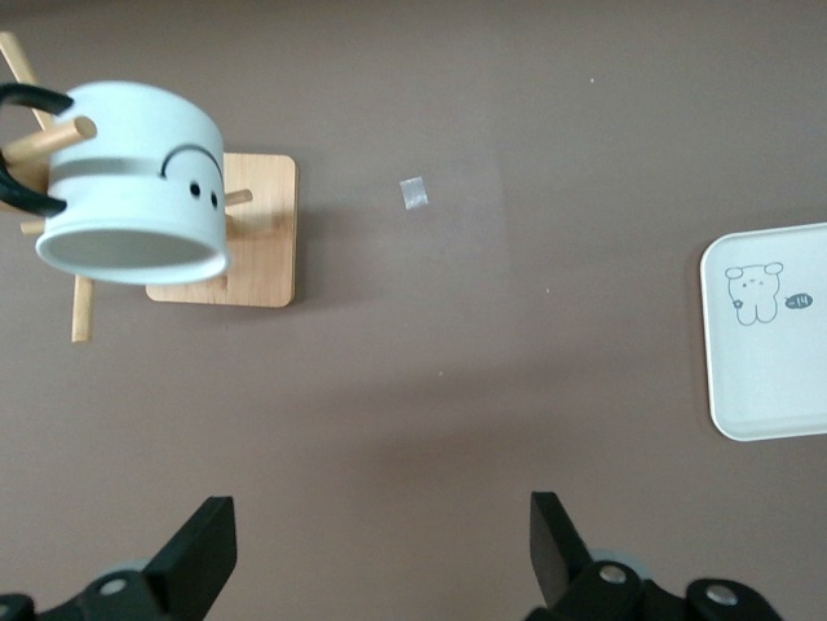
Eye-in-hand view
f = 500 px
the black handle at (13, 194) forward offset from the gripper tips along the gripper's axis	76 mm
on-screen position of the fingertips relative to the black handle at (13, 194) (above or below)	below
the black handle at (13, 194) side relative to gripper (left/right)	left
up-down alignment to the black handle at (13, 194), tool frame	112 mm up
